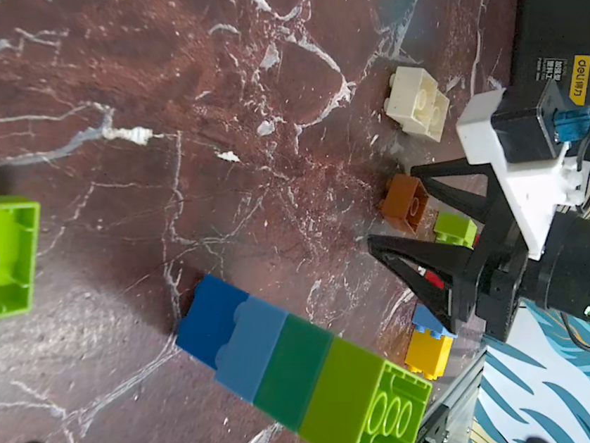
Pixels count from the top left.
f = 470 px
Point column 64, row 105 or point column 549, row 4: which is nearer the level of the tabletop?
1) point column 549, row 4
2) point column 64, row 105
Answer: 2)
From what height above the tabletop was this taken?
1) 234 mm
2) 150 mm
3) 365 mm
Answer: 2)
